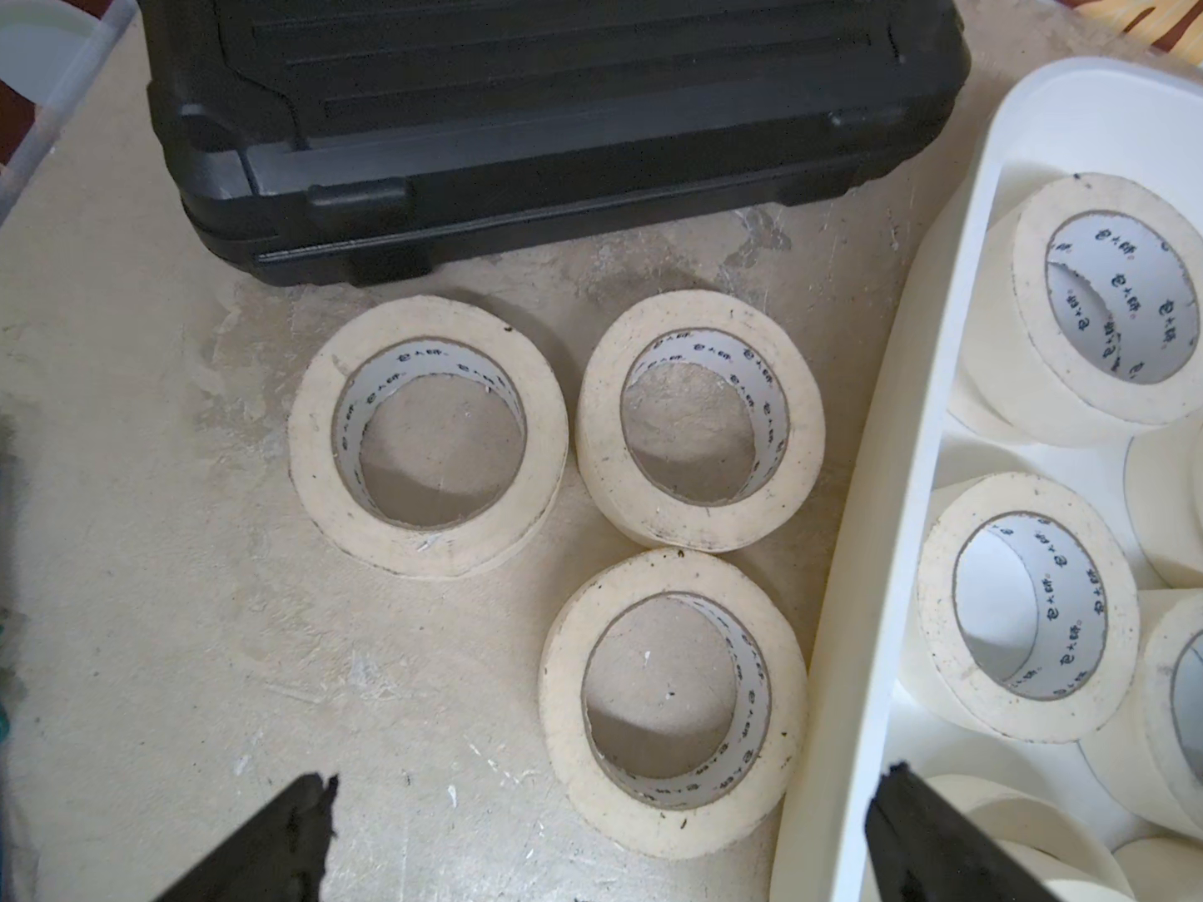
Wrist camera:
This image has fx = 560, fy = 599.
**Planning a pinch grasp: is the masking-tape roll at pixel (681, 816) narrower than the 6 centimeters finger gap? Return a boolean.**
False

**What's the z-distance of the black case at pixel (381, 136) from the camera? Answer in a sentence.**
The photo places the black case at pixel (381, 136) at a depth of 21.6 centimeters.

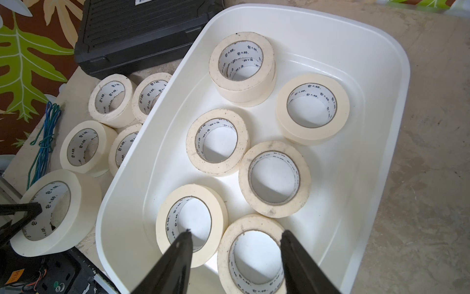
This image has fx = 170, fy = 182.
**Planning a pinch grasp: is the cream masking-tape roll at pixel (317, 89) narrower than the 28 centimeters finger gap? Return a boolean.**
True

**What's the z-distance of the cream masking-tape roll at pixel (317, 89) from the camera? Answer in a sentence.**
The photo places the cream masking-tape roll at pixel (317, 89) at a depth of 29.9 centimeters.

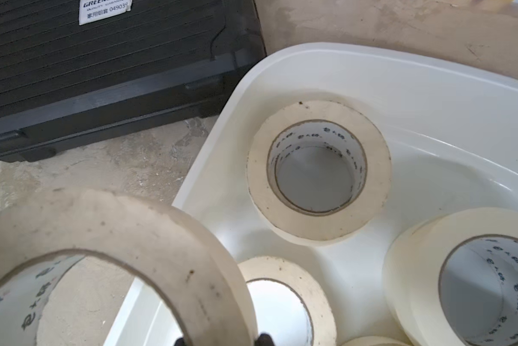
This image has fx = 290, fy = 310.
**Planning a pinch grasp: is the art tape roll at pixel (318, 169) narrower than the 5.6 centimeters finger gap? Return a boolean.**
False

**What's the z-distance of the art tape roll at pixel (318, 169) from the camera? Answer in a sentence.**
The photo places the art tape roll at pixel (318, 169) at a depth of 31.0 centimeters.

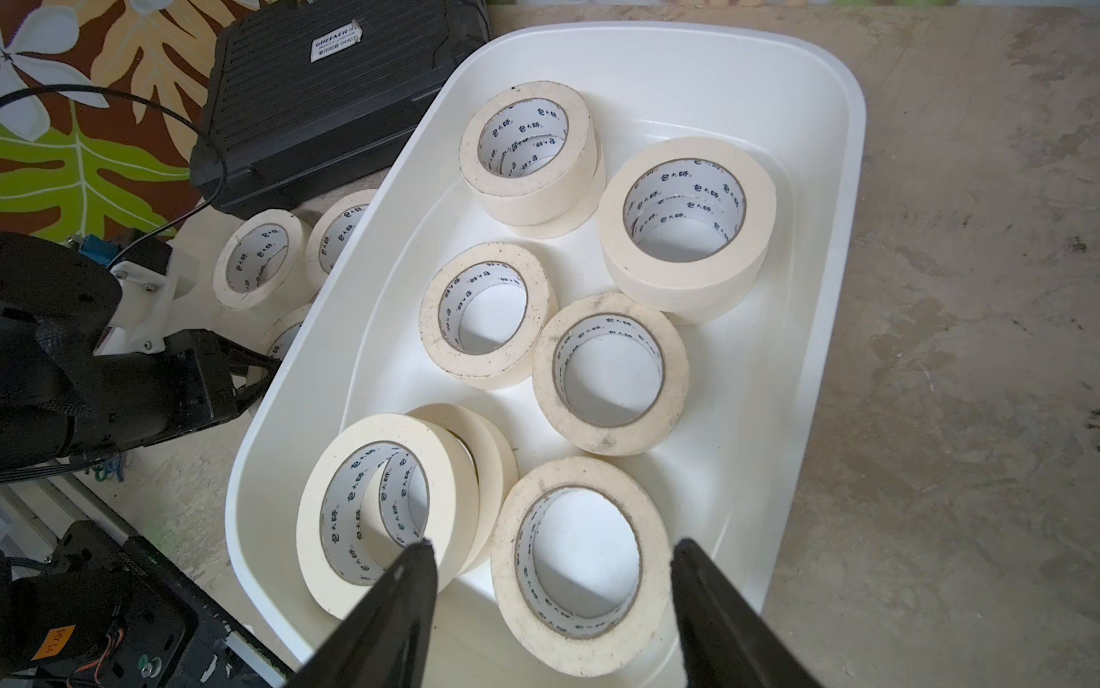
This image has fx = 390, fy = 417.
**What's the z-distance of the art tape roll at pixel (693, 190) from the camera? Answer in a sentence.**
The photo places the art tape roll at pixel (693, 190) at a depth of 30.4 centimeters.

